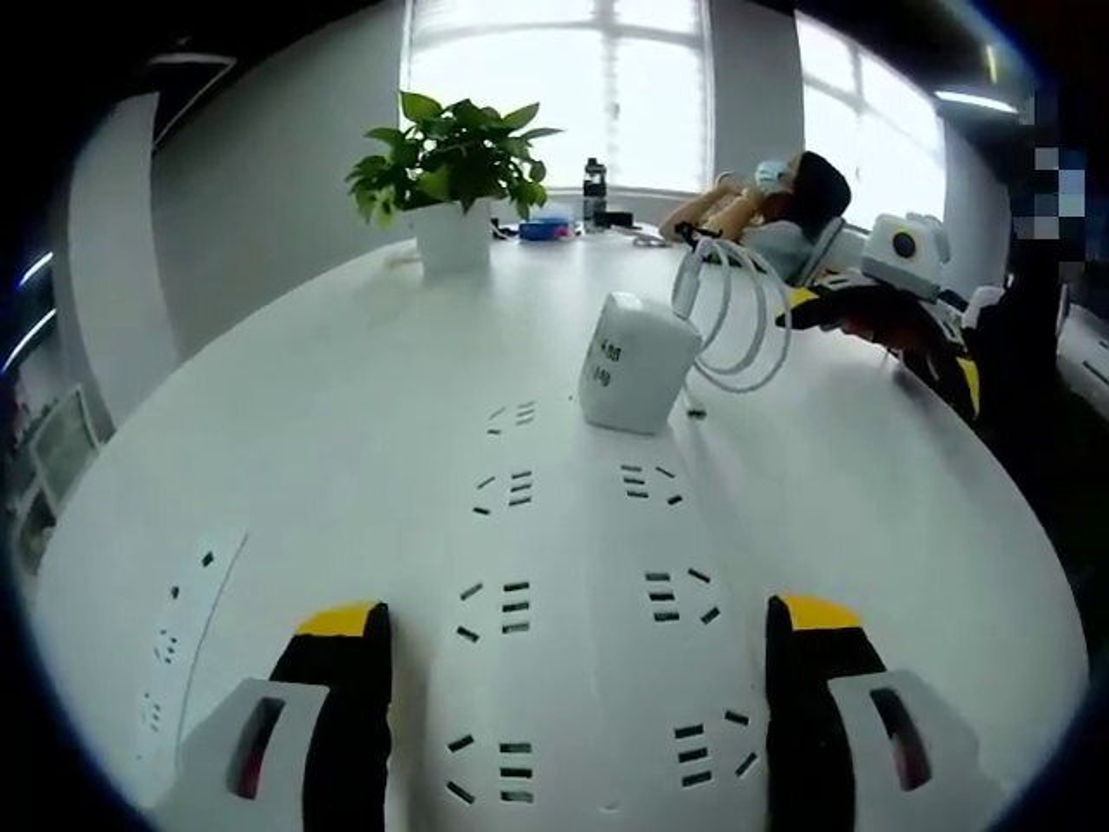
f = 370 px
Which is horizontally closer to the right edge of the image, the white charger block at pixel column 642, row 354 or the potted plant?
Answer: the white charger block
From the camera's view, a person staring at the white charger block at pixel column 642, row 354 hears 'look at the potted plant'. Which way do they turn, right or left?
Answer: left
